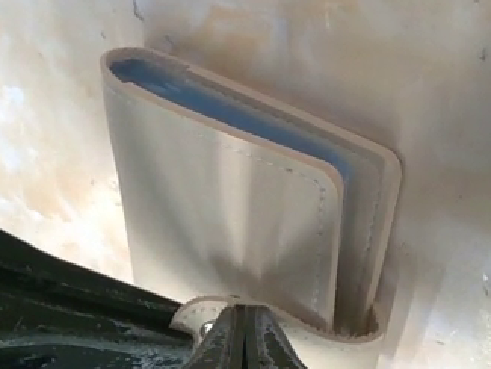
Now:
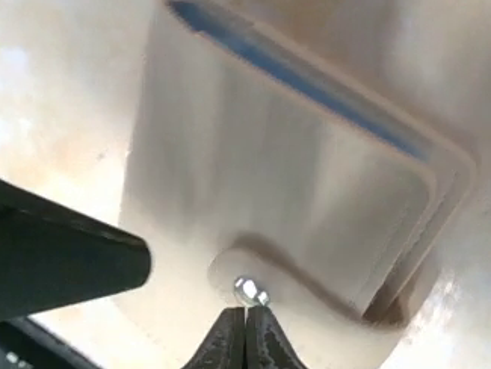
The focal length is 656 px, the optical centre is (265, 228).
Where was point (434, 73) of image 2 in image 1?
[339, 118]
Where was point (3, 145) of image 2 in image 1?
[18, 170]
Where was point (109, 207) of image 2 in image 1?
[105, 227]
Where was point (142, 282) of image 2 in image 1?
moved
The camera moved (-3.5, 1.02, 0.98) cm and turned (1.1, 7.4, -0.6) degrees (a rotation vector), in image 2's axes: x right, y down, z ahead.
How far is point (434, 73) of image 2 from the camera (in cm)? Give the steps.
Match in image 1: (339, 118)
Lens distortion: small
Without the rotation = (339, 118) rotated by (-1.1, -7.4, 0.6) degrees = (255, 132)
Parallax in x = 255 - 434 = -179 px
Pixels from centre = 255 - 265 = -10 px
Depth = (focal length * move right - pixels from centre * move ahead) / parallax = (656 * (-3.5) - (-10) * 0.98) / (-179) = (-2296 - (-9.8)) / (-179) = -2286.2 / (-179) = 12.8 cm
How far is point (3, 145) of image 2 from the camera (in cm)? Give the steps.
Match in image 1: (18, 170)
Lens distortion: small
Without the rotation = (18, 170) rotated by (-1.1, -7.4, 0.6) degrees = (-83, 176)
Parallax in x = -83 - 3 = -86 px
Pixels from centre = -83 - 265 = -348 px
Depth = (focal length * move right - pixels from centre * move ahead) / parallax = (656 * (-3.5) - (-348) * 0.98) / (-86) = (-2296 - (-341.04)) / (-86) = -1954.96 / (-86) = 22.7 cm
